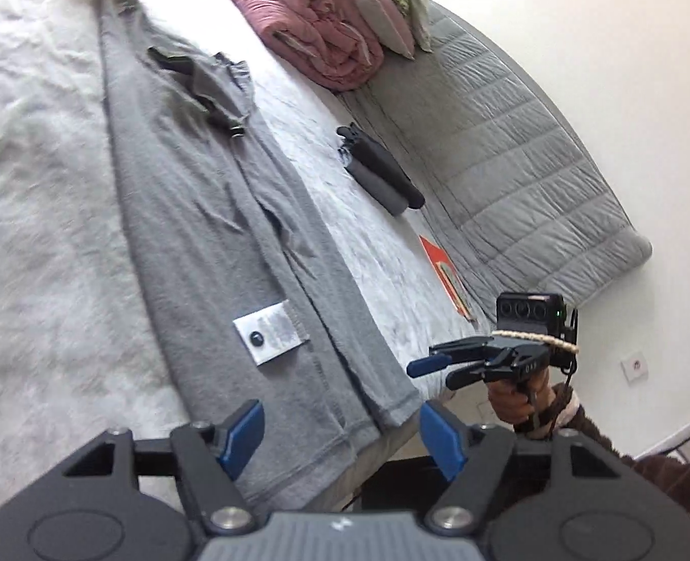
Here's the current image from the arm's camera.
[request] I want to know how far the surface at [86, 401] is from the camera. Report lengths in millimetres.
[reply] 120 millimetres
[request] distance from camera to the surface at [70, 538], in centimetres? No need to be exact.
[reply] 3 centimetres
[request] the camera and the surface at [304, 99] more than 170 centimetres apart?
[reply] no
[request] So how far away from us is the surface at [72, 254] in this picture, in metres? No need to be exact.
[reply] 0.15 metres
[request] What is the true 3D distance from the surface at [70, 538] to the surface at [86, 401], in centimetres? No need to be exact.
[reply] 11 centimetres
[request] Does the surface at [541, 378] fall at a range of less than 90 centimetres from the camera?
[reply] yes
